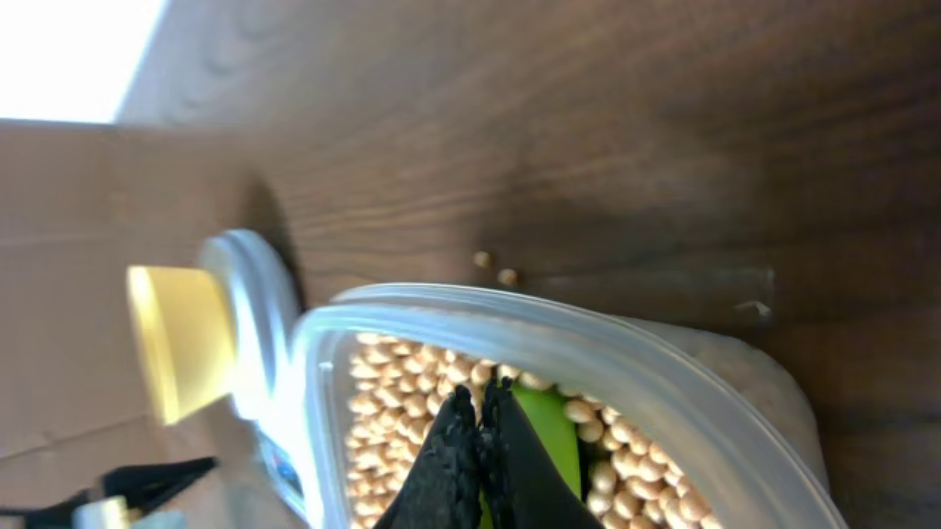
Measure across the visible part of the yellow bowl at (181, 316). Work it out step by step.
True span ≈ 10.1 cm
Opposite edges: (171, 267), (199, 407)
Span in the image = √((199 - 171)² + (407 - 267)²) = 143 px
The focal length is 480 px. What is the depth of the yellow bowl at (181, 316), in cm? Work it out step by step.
Depth = focal length × true span / span in the image = 480 × 10.1 / 143 = 33.9 cm
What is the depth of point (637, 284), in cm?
14.6
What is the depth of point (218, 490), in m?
0.645
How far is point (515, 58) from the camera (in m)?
0.169
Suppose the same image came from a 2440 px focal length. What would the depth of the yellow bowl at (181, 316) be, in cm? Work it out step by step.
Depth = focal length × true span / span in the image = 2440 × 10.1 / 143 = 172.3 cm
